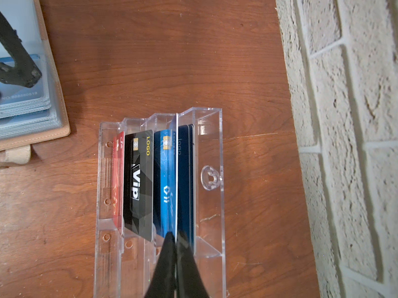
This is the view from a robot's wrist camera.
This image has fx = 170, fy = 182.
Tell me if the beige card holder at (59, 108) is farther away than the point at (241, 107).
no
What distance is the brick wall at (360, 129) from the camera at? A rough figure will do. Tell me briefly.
Maybe 236 mm.
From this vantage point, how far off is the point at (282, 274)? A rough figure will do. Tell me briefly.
Maybe 275 mm.
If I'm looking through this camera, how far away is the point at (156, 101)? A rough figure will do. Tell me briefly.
It's 209 mm away.
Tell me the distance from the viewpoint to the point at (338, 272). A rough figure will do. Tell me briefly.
It's about 284 mm away.
